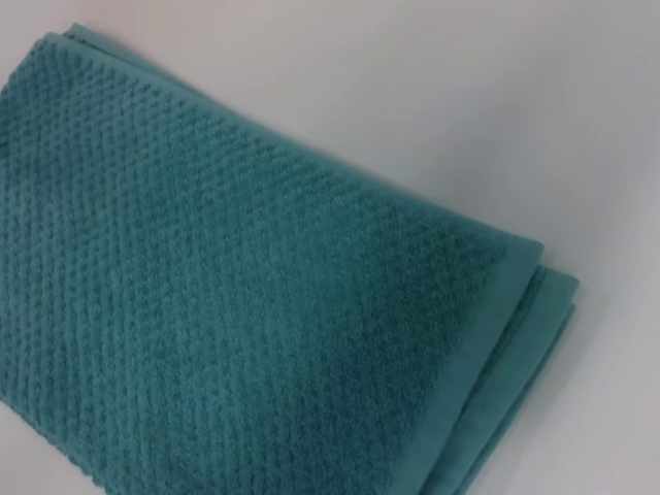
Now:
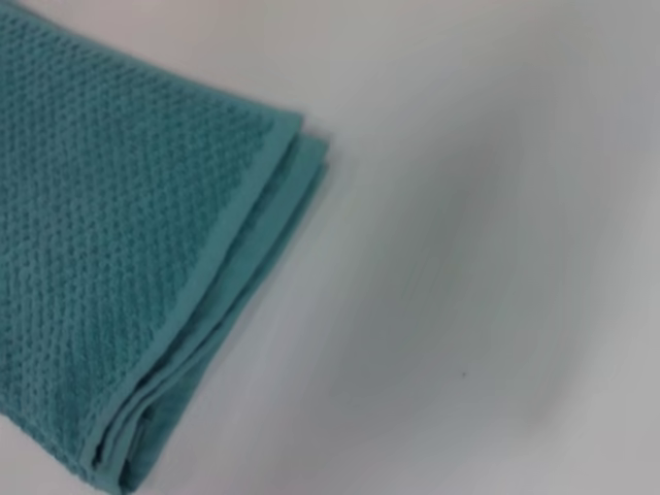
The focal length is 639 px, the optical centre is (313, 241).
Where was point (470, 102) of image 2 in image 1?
[511, 128]
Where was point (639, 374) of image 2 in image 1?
out of view
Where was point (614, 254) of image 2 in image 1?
[648, 286]
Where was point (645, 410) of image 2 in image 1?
out of view
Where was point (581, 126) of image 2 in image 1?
[621, 157]
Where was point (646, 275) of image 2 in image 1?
out of view
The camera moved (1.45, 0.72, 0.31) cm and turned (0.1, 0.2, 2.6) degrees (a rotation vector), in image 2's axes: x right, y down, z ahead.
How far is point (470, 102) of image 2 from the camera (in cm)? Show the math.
Same point in image 1: (511, 128)
Lens distortion: small
With the camera's turn undone = (511, 128) rotated by (-0.1, -0.2, -2.6) degrees = (503, 120)
Shift in x = 503 - 470 = 33 px
Pixels from centre = 503 - 313 = 190 px
Depth = (focal length × move right - pixels from centre × move ahead) / shift = (639 × 1.45 - 190 × 0.31) / 33 = (926.55 - 58.9) / 33 = 867.65 / 33 = 26.3 cm
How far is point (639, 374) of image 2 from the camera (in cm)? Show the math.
Same point in image 1: out of view, so can't triangulate
Estimated depth ≈ 25.2 cm
